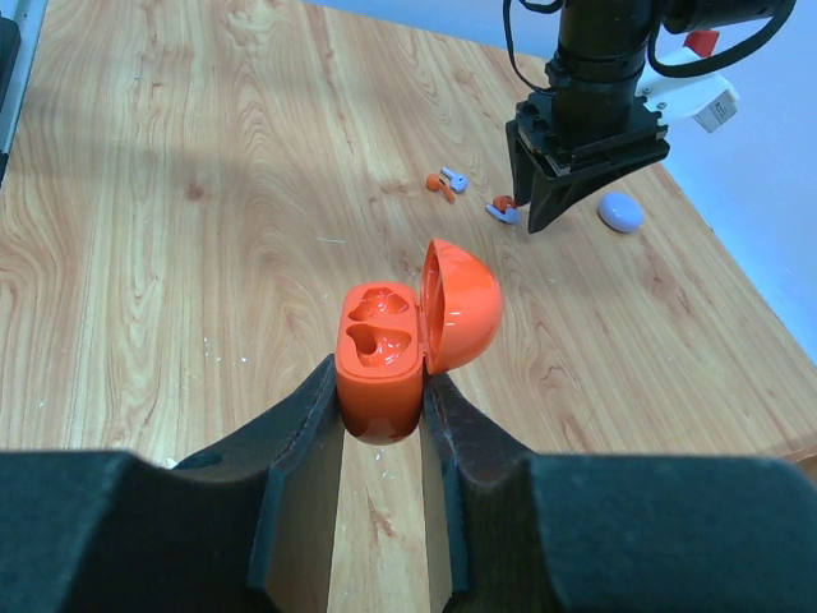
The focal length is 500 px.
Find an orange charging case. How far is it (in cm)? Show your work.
Pixel: (392, 331)
Edges: (341, 406), (473, 256)
Apparent size = √((473 − 341)² + (406 − 256)²) = 200 px
Real size ≈ 4.7 cm
Distance = focal length × real size / apparent size = 500 × 4.7 / 200 = 11.8 cm
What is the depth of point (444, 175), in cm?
48.4
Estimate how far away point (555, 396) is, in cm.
36.9
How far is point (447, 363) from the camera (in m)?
0.11
